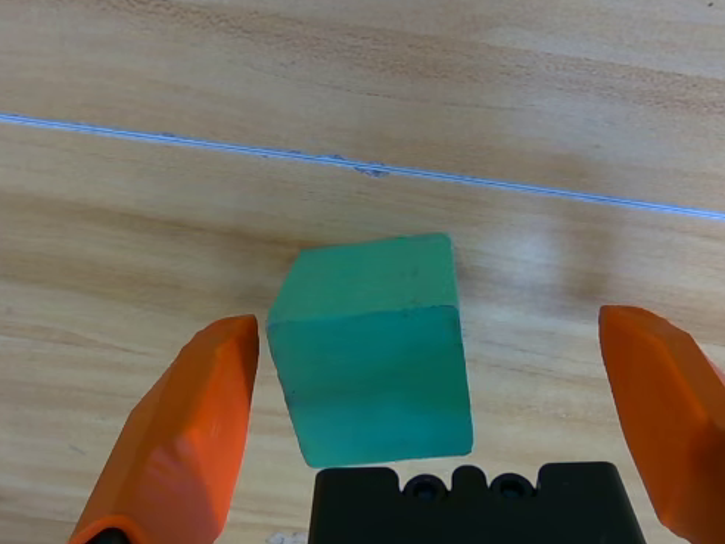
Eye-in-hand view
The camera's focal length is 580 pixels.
What's the camera-distance offset of the spot at (145, 89) beyond the spot at (525, 493)? Measure in inches.
2.7 inches, approximately.
Given the spot at (544, 351) and the spot at (419, 103), return the one farther from the camera.
The farther one is the spot at (544, 351).
In the actual world, the spot at (544, 351) is how far from the spot at (419, 103)? Measure in inches.
Just about 3.1 inches.
How far is the spot at (145, 89) from the spot at (187, 100)? Measure in inches.
Close to 0.4 inches.
Which is nearer in depth, the spot at (187, 100) or the spot at (220, 497)?
The spot at (220, 497) is closer to the camera.
Is the spot at (65, 392) in excess of 10 inches from the lens?
no
